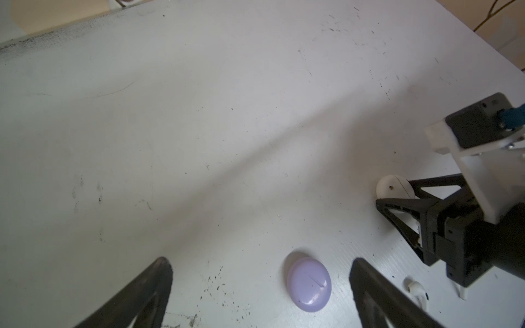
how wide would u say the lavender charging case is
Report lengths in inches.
1.9 inches wide.
